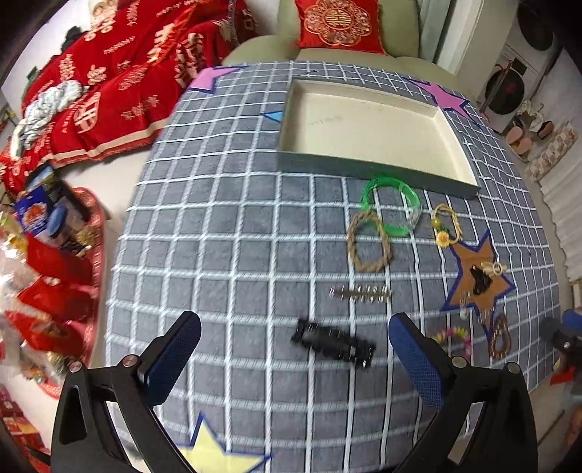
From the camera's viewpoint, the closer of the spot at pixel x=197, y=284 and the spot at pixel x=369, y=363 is the spot at pixel x=369, y=363.
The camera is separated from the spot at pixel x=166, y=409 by 163 mm.
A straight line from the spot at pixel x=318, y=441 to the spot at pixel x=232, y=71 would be 676 mm long.
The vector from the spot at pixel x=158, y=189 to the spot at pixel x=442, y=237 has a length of 375 mm.
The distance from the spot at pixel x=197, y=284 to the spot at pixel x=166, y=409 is 147 mm.
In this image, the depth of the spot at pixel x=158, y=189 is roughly 260 mm.
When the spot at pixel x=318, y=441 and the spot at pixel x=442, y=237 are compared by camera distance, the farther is the spot at pixel x=442, y=237.
